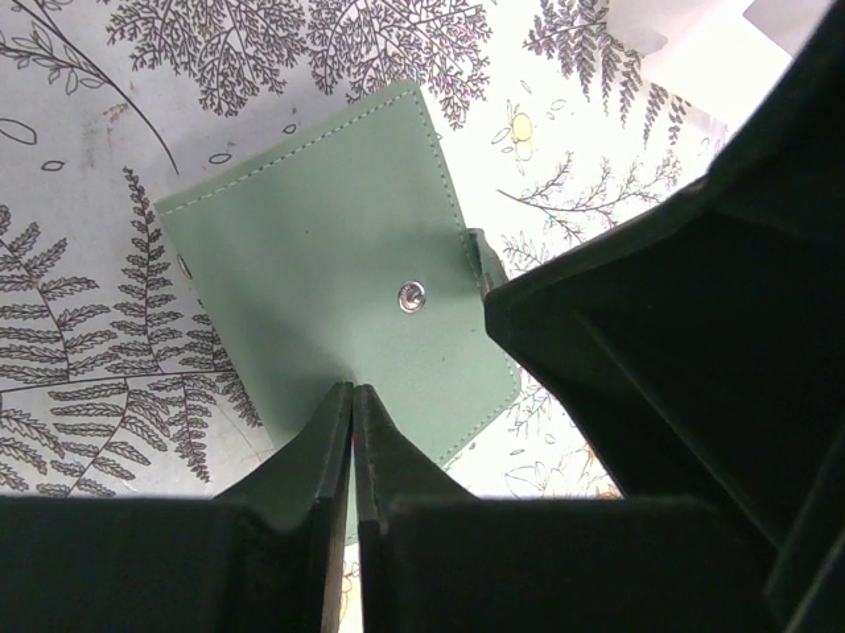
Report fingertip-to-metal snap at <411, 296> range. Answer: 30 millimetres.
